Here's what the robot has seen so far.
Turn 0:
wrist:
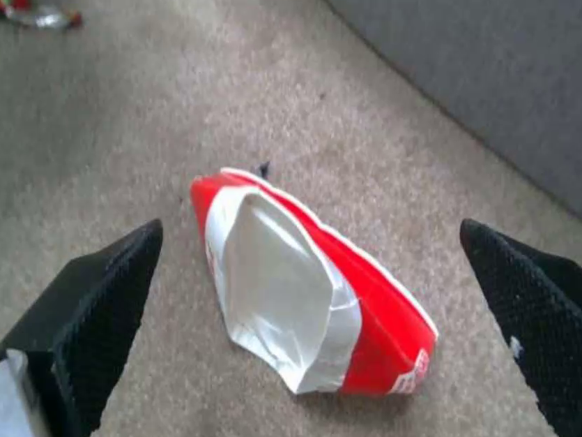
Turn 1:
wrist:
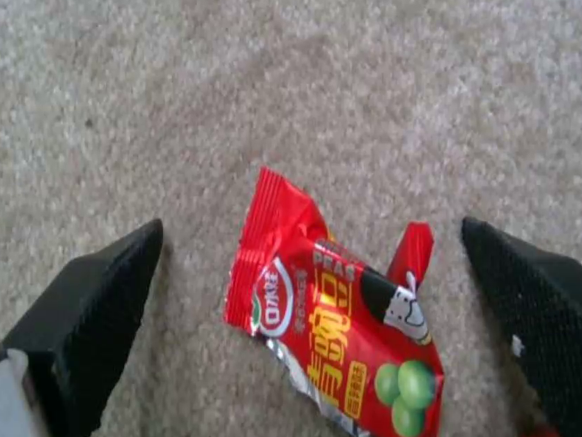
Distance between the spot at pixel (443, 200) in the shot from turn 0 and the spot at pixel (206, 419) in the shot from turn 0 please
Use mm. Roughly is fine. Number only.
215
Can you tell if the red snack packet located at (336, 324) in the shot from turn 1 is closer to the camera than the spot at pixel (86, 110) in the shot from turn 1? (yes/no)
yes
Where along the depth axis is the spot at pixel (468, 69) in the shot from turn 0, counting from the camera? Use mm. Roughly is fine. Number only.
270
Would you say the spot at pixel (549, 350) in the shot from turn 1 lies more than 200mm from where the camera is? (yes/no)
no
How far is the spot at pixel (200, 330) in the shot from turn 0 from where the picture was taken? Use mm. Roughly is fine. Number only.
225
